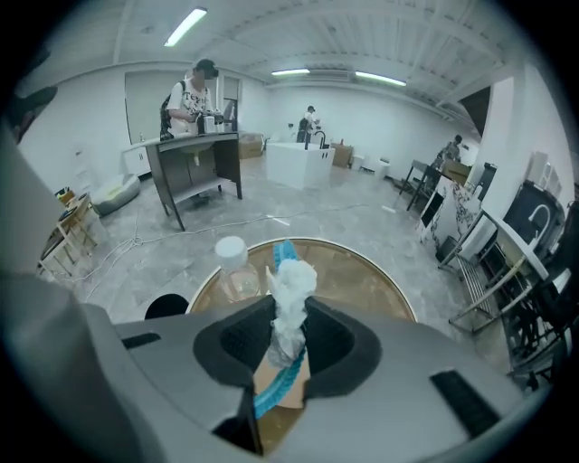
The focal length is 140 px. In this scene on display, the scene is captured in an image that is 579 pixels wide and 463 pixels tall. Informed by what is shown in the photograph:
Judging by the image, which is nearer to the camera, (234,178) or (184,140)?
(184,140)

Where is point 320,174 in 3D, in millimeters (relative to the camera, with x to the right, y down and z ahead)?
(595, -941, 2278)

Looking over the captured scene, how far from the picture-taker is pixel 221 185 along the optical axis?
1.800 meters

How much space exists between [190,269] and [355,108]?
4990 mm

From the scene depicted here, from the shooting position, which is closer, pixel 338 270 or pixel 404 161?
pixel 338 270

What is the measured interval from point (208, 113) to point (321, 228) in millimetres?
1391

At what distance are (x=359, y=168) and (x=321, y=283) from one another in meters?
4.310

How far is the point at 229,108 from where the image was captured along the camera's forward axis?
322.3cm

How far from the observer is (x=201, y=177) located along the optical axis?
4.500 feet

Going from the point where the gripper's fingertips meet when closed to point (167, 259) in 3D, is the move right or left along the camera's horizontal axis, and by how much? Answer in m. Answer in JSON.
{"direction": "left", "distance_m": 0.863}

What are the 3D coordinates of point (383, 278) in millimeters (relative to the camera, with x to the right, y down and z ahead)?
(307, 162, 368)

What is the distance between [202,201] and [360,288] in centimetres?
169.3

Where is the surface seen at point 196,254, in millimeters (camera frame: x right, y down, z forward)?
(-650, 190, 871)

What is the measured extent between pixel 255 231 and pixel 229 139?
3.162 ft

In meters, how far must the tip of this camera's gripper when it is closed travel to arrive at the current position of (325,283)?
0.417

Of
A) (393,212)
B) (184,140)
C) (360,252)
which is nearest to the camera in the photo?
(184,140)

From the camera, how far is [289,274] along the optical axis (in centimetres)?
9.8

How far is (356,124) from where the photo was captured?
3.137 metres

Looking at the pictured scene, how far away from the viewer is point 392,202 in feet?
6.723

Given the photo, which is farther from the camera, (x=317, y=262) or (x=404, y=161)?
(x=404, y=161)

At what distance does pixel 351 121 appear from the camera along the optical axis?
124.91 inches

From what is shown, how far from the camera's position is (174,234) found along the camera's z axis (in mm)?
983

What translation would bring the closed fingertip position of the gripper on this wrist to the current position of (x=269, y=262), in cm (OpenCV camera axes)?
(-5.3, 6.2, 33.9)

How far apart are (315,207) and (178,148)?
4.755 ft

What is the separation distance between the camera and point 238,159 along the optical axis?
49.37 inches

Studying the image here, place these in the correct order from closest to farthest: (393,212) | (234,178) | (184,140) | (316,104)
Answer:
(184,140) → (234,178) → (393,212) → (316,104)

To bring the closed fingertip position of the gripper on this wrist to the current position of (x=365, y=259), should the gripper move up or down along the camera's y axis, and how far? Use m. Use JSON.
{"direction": "down", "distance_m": 0.050}
